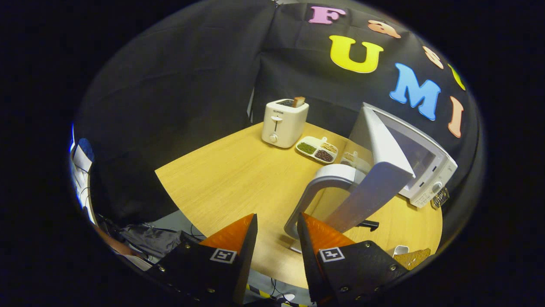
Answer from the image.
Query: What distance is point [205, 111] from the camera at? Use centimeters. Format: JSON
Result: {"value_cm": 72.7}
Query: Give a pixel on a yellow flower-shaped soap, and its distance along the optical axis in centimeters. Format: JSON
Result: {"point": null, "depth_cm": null}
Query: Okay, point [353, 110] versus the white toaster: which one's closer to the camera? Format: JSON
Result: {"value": "white toaster"}
